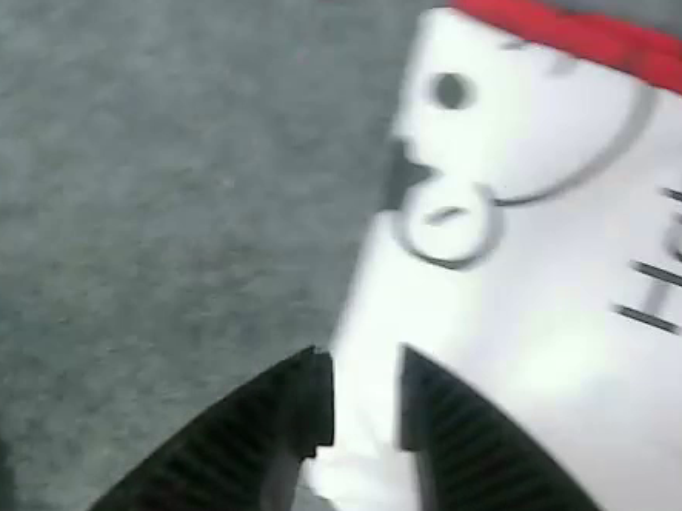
How far would I have to move to get from the spot at pixel (401,303) to the spot at pixel (213,484) in a straight line? Answer in millimeters. Straight line: 104 mm.
Say the depth of the spot at pixel (163,202). Answer in millimeters. About 223 mm.
I need to know: is the spot at pixel (213,484) nearer the camera than the spot at pixel (125,267) is? True or false? True
distance from camera to the spot at pixel (162,259)? Answer in millimeters. 227 mm or so.
Depth reading at the spot at pixel (401,303)? Answer in millimeters. About 193 mm from the camera.
Tell me the distance from the viewpoint to the spot at pixel (222,500). Answer in millimeters. Approximately 94 mm.
Camera-to-spot at pixel (422,159) range? Answer in millimeters. Close to 191 mm.
